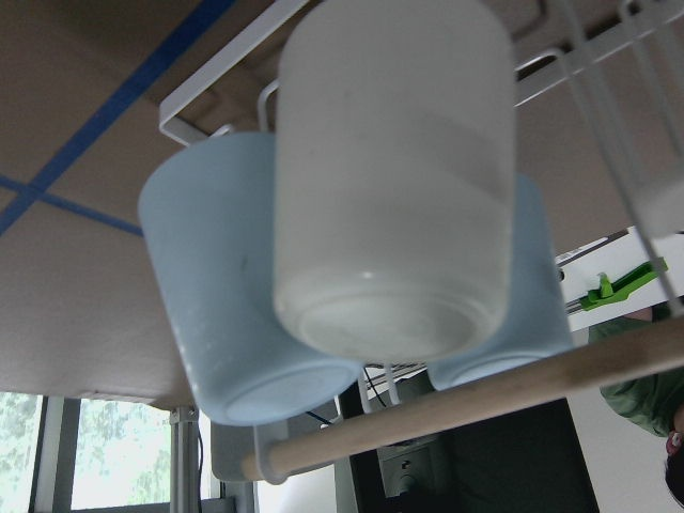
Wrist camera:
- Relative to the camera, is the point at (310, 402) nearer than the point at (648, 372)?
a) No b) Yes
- a
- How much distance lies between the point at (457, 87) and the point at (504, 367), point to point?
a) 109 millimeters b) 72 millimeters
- a
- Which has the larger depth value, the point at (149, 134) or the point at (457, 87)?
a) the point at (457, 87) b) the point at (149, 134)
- b
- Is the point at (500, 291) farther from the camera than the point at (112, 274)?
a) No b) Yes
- a
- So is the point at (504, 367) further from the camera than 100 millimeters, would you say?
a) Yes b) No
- a
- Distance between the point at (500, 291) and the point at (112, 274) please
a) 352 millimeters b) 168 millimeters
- a
